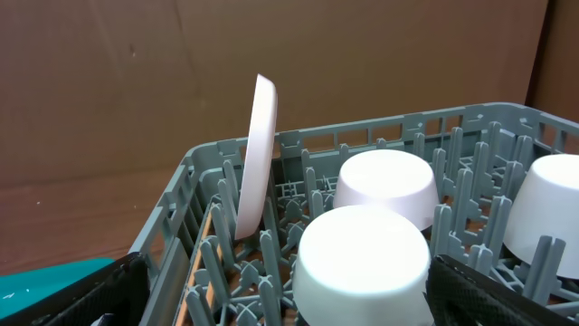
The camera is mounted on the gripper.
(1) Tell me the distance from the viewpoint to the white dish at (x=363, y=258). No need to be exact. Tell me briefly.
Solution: That's 21 centimetres.
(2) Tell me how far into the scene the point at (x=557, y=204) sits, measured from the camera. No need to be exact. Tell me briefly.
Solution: The point at (x=557, y=204) sits about 22 centimetres away.
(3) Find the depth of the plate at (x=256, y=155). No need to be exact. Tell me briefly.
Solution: Roughly 25 centimetres.
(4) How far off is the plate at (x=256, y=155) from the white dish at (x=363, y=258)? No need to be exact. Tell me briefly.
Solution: Roughly 12 centimetres.
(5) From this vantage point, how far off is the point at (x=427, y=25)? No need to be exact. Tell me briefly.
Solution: About 54 centimetres.
